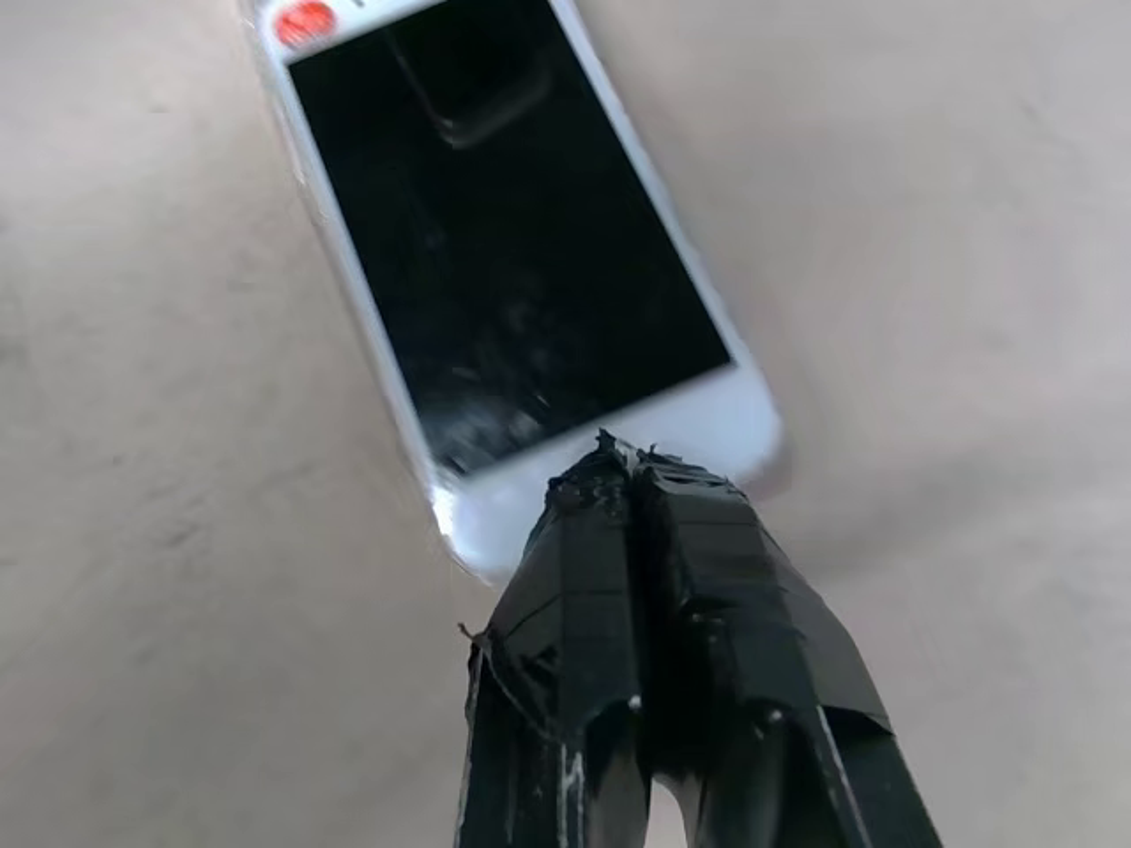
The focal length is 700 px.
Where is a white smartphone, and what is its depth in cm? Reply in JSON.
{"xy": [536, 304], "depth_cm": 11.8}
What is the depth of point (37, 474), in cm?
12.4
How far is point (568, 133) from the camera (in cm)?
12.5
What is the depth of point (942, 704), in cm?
10.9
